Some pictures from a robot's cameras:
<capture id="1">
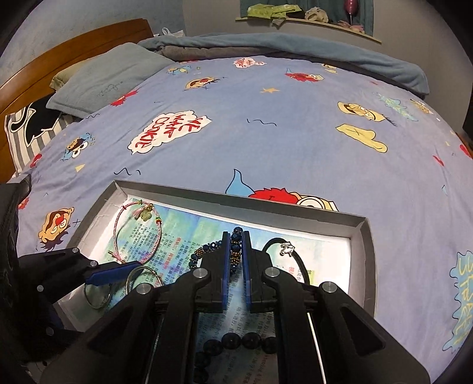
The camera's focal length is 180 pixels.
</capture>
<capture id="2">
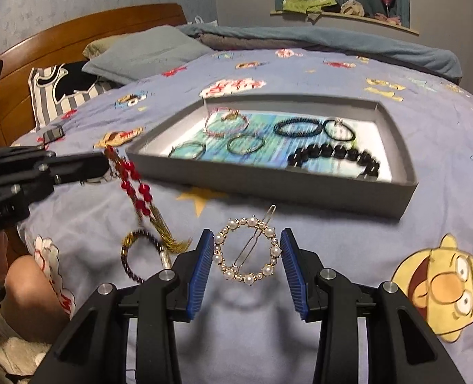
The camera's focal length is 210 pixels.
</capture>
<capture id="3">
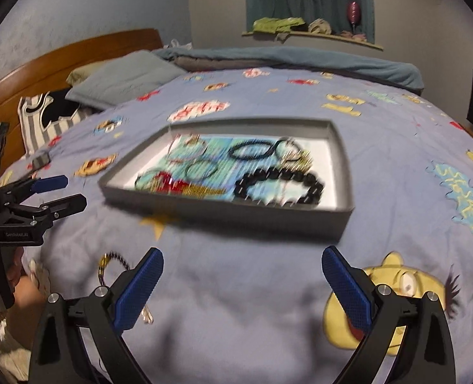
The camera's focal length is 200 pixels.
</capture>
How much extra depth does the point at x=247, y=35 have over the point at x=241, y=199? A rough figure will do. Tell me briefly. Roughly 156cm.
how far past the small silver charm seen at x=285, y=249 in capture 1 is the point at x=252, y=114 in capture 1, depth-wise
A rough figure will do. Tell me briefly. by 17cm
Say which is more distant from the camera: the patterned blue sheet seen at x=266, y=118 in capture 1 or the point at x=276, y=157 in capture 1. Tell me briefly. The patterned blue sheet seen at x=266, y=118 in capture 1.
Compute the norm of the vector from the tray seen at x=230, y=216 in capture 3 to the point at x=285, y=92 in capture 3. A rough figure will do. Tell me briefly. Looks like 53cm.
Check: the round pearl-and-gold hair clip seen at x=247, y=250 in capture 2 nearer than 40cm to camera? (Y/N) Y
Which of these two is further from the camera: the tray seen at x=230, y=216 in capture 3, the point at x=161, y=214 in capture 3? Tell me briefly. The point at x=161, y=214 in capture 3 lies farther out.
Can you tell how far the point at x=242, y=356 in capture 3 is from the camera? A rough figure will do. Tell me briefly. 11cm.
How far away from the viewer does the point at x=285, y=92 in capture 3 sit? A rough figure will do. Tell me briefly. It's 55cm away.
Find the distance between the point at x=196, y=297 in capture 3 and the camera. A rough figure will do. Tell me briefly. It's about 15cm away.
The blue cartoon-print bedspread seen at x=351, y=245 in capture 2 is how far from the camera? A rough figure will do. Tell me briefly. 13cm from the camera.
